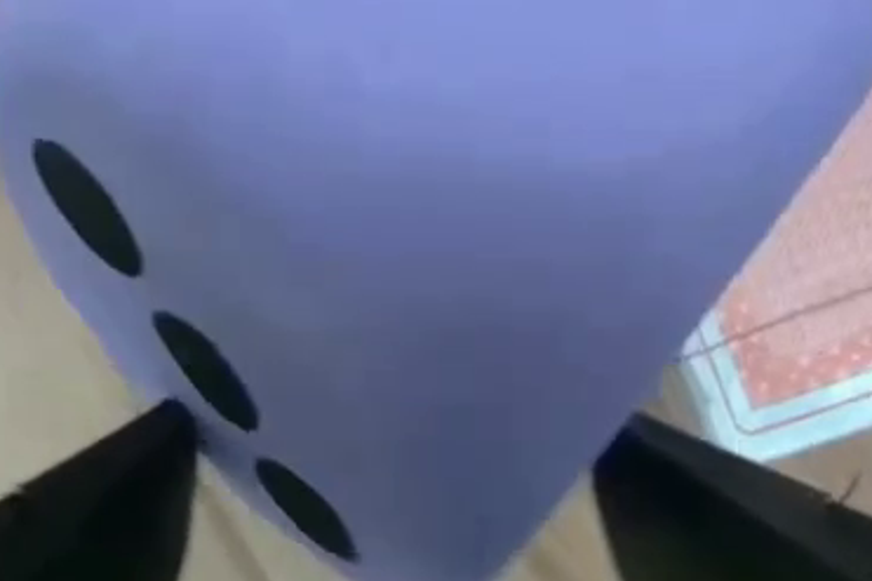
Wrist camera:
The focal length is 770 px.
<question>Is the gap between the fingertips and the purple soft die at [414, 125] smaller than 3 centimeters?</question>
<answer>No.</answer>
